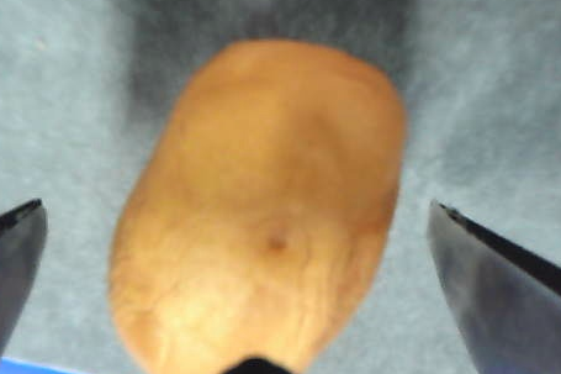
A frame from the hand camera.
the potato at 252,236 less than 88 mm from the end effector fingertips Yes.
